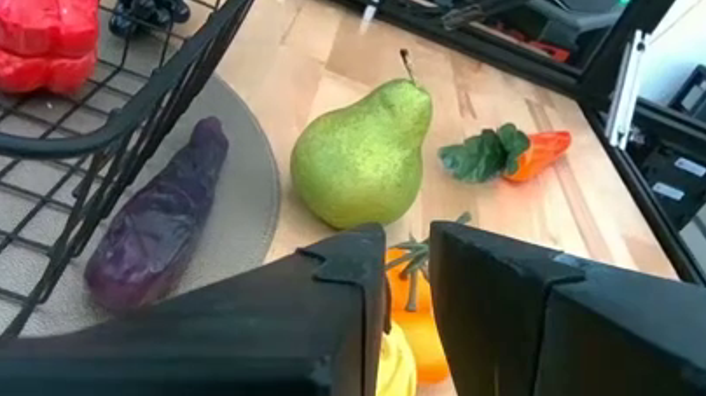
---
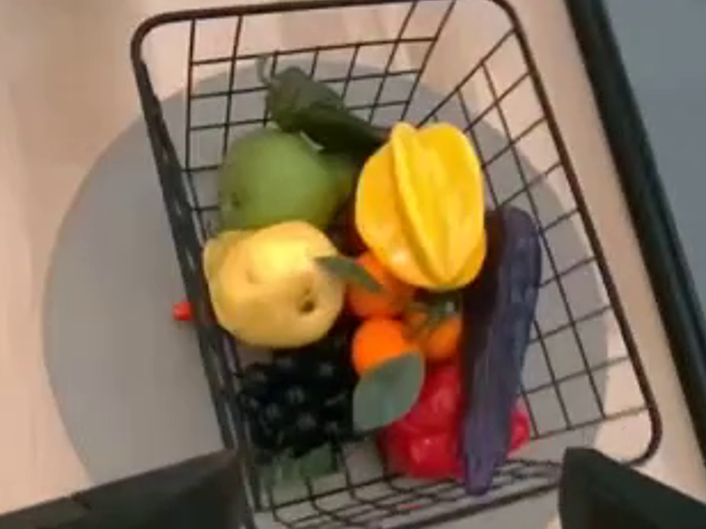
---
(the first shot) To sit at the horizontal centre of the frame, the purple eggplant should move right.
